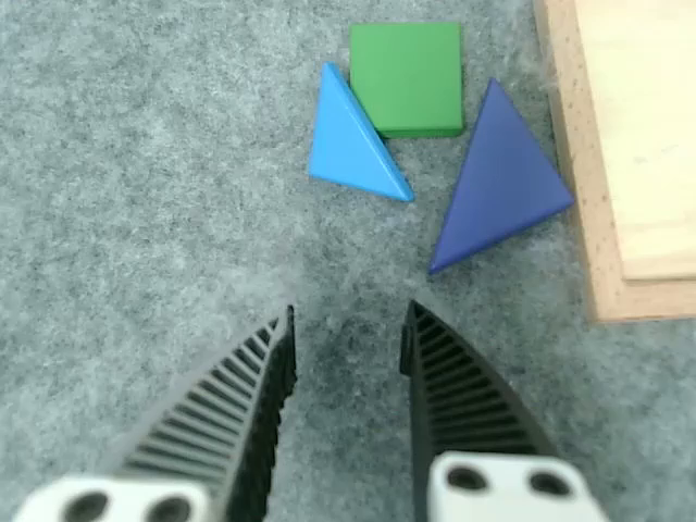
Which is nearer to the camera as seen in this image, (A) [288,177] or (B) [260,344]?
(B) [260,344]

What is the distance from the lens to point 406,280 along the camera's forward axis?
15.1 cm

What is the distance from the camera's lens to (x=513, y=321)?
0.483ft

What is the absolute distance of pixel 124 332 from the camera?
15.6 centimetres

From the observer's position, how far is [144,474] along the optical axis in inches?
3.05

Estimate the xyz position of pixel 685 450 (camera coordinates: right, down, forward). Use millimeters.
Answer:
(95, 52, 138)

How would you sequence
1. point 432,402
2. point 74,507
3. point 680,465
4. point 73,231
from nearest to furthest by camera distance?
point 74,507
point 432,402
point 680,465
point 73,231

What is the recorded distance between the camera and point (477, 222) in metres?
0.147

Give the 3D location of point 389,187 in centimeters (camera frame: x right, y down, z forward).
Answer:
(1.3, -2.4, 14.9)

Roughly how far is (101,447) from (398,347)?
0.312 ft

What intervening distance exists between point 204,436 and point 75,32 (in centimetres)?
16.7

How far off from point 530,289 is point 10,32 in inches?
8.21

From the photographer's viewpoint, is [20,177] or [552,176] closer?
[552,176]

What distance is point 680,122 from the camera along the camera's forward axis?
151 millimetres

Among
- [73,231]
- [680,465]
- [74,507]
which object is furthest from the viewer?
[73,231]

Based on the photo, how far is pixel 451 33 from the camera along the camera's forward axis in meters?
0.159

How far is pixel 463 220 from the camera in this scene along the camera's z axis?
5.80 inches

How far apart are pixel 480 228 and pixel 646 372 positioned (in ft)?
0.208

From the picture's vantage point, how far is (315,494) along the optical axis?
0.458 feet

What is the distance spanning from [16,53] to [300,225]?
0.128 metres

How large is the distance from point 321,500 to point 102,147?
13.6 centimetres

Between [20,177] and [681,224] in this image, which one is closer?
[681,224]

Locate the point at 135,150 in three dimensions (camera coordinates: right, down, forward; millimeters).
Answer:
(-73, -40, 169)
